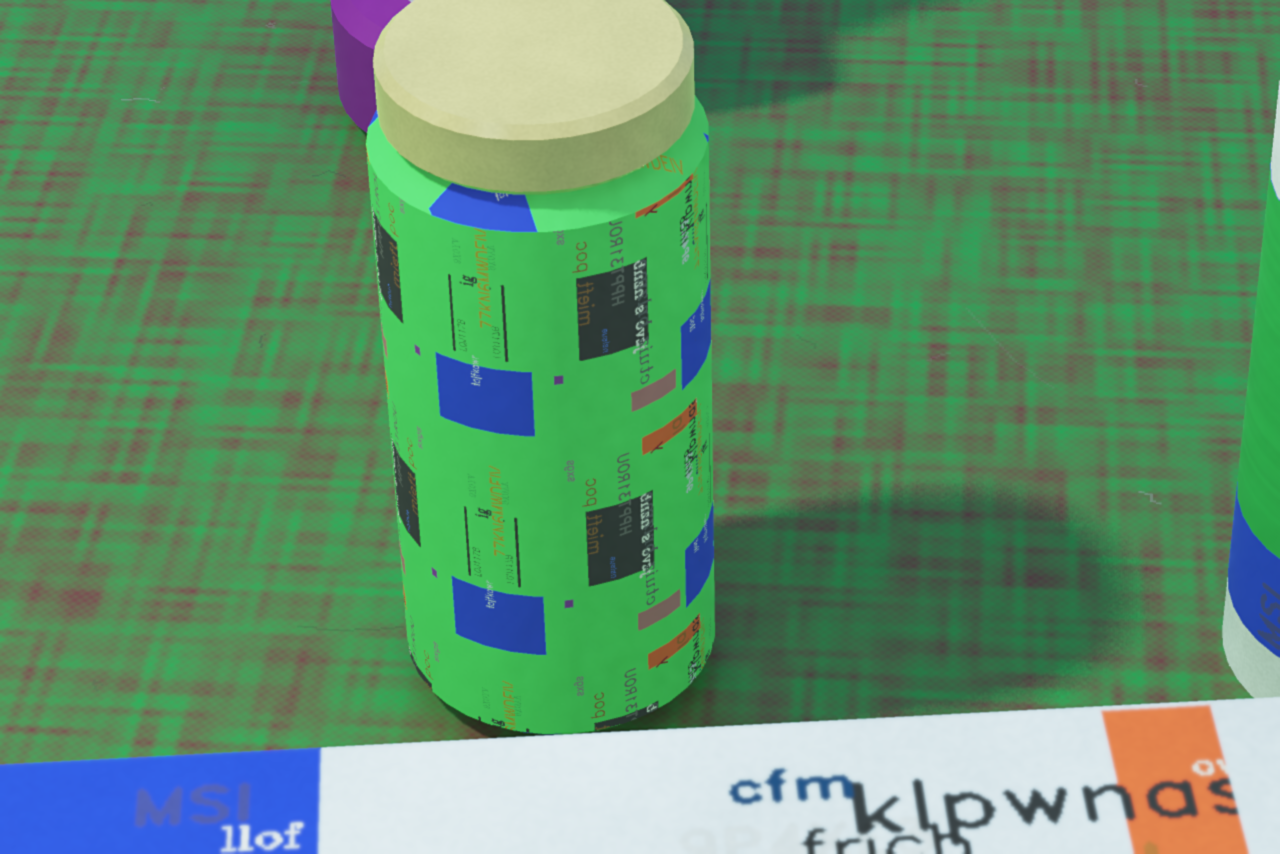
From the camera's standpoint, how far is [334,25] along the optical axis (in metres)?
0.887

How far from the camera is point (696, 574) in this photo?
709 millimetres

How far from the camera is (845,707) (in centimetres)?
72.5

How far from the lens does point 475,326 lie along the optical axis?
652mm

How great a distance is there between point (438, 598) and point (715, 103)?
0.240m

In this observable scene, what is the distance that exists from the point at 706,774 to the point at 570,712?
40.2 centimetres

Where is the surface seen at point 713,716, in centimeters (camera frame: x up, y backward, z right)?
(-5.9, -72.4, 1.5)

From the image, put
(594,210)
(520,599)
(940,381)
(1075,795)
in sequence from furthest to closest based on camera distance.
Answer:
1. (940,381)
2. (520,599)
3. (594,210)
4. (1075,795)

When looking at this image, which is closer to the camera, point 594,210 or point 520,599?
point 594,210

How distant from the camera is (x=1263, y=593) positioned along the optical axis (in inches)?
27.87

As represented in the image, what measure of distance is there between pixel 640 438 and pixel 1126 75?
11.15 inches

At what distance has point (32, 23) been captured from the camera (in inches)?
37.08

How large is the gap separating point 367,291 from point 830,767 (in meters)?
0.544

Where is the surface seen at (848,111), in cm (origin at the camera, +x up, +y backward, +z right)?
(8.0, -90.0, 5.3)

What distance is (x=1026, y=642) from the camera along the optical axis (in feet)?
2.427

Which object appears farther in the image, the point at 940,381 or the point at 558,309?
the point at 940,381

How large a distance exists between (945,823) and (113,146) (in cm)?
62.1

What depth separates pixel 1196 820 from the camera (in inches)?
11.91

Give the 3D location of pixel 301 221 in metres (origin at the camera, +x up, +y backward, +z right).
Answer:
(0.050, -0.867, -0.082)

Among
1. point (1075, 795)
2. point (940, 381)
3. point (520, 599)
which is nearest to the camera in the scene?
point (1075, 795)

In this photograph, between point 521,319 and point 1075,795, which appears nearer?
point 1075,795

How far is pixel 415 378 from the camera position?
2.202 feet

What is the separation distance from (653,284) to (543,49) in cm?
4.7
